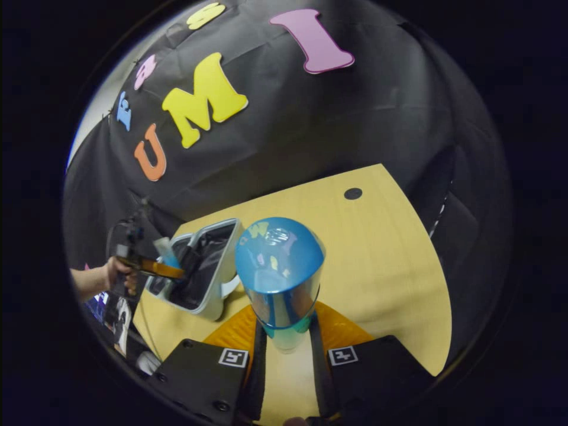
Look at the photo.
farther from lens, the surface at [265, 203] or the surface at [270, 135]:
The surface at [265, 203].
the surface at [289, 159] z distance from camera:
0.676 metres.
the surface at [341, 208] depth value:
0.523 metres.
